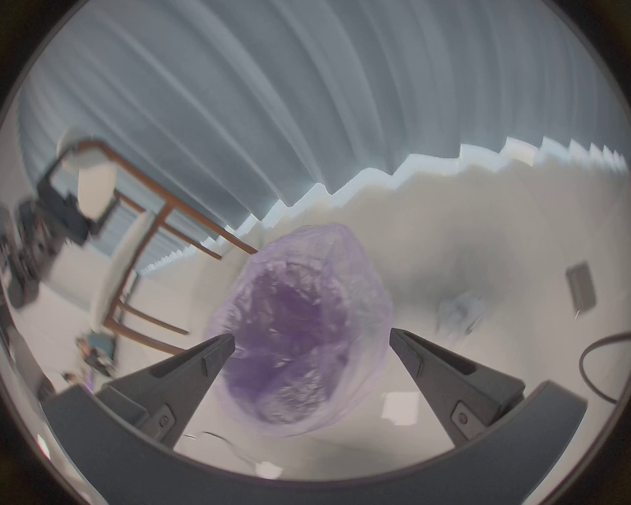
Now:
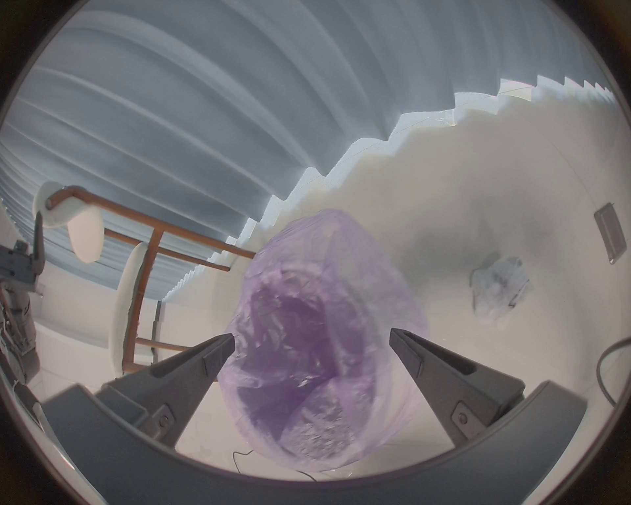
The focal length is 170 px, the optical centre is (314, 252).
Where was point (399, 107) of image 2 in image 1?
[409, 148]
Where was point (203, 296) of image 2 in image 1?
[187, 279]
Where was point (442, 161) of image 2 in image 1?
[434, 204]
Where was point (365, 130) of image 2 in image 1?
[375, 162]
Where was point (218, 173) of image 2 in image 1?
[236, 166]
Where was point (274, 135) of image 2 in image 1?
[296, 148]
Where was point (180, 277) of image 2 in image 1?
[166, 254]
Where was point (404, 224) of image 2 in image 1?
[390, 250]
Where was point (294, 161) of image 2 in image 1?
[307, 175]
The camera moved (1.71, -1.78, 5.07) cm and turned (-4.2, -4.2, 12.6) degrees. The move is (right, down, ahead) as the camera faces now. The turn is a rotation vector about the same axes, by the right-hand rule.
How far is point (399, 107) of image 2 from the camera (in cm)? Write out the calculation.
In image 1: (409, 148)
Lens distortion: too large to triangulate
Estimated depth ≈ 37.1 cm
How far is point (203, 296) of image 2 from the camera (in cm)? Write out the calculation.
In image 1: (187, 279)
Lens distortion: too large to triangulate
Estimated depth ≈ 96.3 cm
